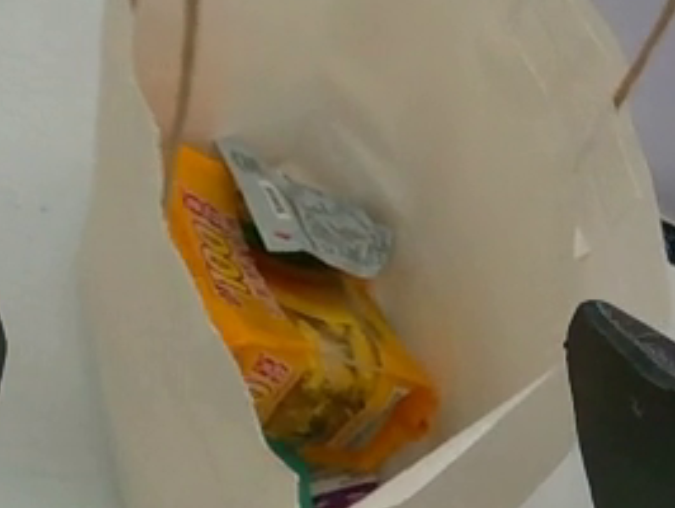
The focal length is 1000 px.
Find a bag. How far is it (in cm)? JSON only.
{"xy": [402, 39], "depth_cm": 46.1}
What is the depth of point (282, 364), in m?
0.434
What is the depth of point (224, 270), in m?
0.459
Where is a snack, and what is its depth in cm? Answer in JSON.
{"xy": [338, 389], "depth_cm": 46.4}
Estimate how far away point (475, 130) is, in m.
0.431
